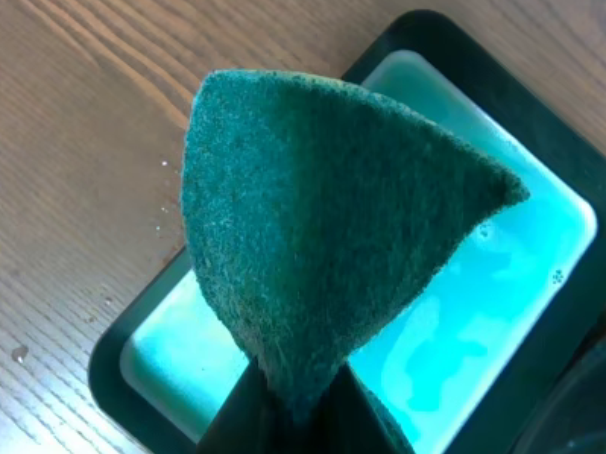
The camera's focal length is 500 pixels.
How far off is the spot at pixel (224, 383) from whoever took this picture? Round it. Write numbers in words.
twenty-six centimetres
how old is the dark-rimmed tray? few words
can't tell from a photo
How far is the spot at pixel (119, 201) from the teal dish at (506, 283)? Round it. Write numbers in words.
twenty-three centimetres
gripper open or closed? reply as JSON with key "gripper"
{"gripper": "closed"}
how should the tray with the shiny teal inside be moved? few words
keep it level, move slowly
